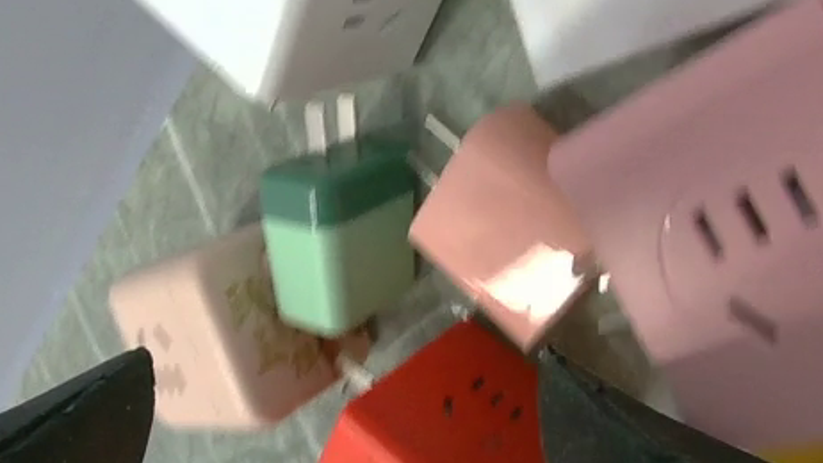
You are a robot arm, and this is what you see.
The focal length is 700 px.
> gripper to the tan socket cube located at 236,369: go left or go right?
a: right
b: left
b
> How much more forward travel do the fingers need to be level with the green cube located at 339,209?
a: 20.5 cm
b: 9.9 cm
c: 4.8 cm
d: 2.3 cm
c
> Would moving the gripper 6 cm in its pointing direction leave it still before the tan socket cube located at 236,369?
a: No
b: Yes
a
